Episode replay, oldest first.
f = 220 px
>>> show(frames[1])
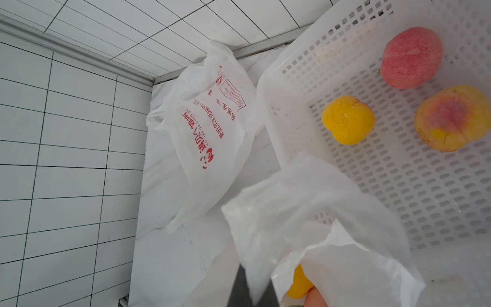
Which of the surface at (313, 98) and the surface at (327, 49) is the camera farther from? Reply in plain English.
Between the surface at (313, 98) and the surface at (327, 49), the object deeper in the scene is the surface at (313, 98).
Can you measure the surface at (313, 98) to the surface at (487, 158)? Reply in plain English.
The estimated distance from the surface at (487, 158) to the surface at (313, 98) is 241 millimetres.
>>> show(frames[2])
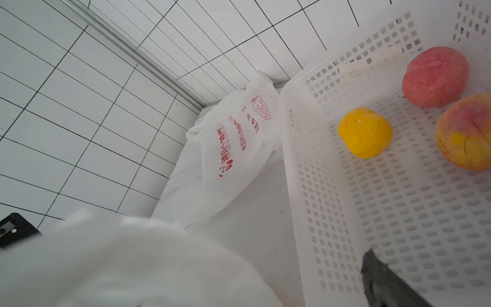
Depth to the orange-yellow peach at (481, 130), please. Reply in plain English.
The camera's distance to the orange-yellow peach at (481, 130) comes out to 202 millimetres.
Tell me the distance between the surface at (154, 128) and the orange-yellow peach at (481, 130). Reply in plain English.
A straight line from the surface at (154, 128) to the orange-yellow peach at (481, 130) would be 850 millimetres long.
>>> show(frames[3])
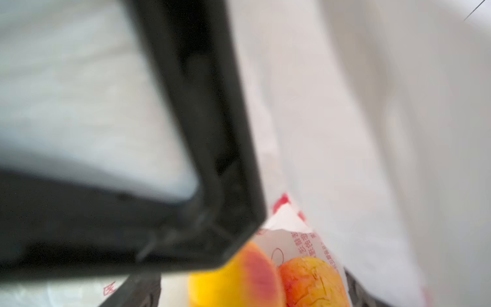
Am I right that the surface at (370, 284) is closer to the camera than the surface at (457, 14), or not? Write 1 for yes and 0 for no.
1
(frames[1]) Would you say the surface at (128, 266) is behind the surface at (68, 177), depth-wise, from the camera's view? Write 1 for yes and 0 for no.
1
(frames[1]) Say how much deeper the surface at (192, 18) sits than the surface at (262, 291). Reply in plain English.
The offset in depth of the surface at (192, 18) relative to the surface at (262, 291) is 384 millimetres.
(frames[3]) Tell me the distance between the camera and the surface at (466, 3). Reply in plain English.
The surface at (466, 3) appears at a camera distance of 311 millimetres.
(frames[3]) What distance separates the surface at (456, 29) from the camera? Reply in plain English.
The surface at (456, 29) sits 335 millimetres from the camera.
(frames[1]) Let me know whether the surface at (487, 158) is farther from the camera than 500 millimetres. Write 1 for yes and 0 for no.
0
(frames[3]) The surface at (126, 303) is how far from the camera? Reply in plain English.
The z-distance from the camera to the surface at (126, 303) is 75 millimetres.
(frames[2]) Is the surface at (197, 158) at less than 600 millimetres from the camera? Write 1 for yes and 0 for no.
0
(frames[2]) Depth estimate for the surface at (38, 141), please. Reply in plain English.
From the lens, the surface at (38, 141) is about 623 millimetres away.
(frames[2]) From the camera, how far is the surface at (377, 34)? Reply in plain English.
The camera depth at the surface at (377, 34) is 308 millimetres.
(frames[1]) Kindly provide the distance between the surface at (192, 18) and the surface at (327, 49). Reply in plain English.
The distance separating the surface at (192, 18) and the surface at (327, 49) is roughly 299 millimetres.
